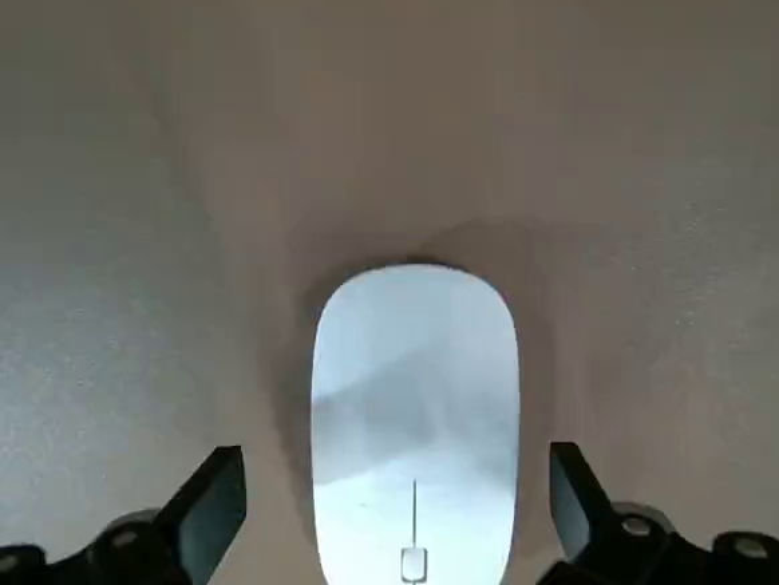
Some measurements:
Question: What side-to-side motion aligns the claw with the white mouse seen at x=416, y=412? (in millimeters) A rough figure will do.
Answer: Right: 5 mm

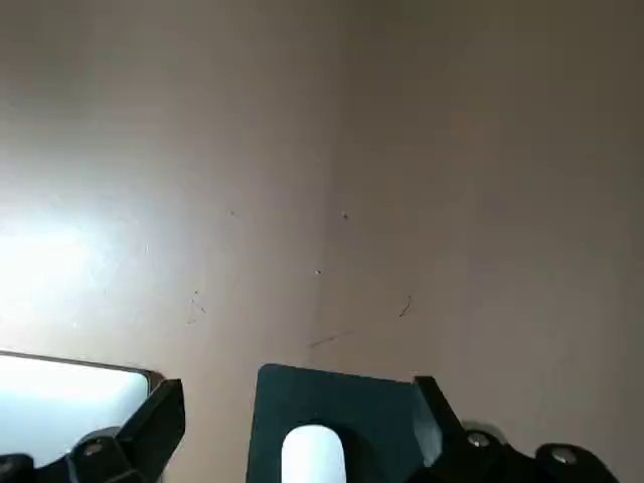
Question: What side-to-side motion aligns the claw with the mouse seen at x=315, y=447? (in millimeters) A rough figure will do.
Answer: Right: 1 mm

